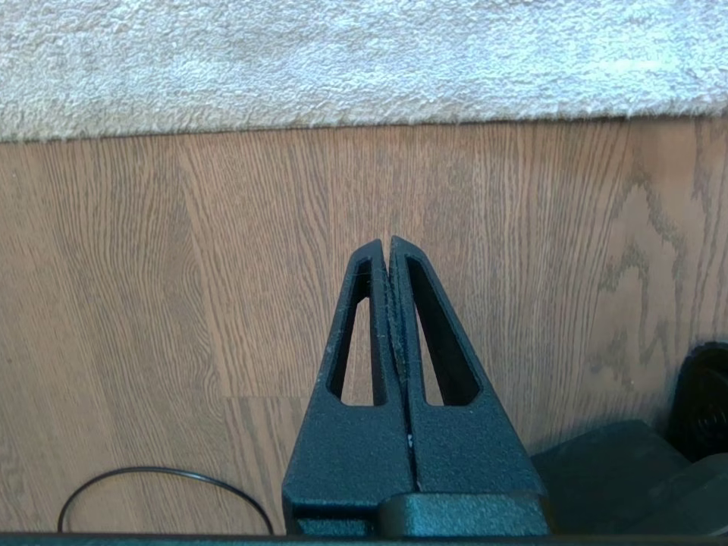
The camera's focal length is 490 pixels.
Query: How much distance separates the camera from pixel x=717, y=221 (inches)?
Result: 17.6 in
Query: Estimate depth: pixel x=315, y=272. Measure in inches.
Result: 18.4 in
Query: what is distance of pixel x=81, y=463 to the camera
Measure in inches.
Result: 22.5 in
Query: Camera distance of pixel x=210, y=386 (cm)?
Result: 52.3 cm
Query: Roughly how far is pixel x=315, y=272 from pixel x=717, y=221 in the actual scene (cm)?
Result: 36.3 cm
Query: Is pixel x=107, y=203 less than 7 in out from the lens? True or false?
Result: false
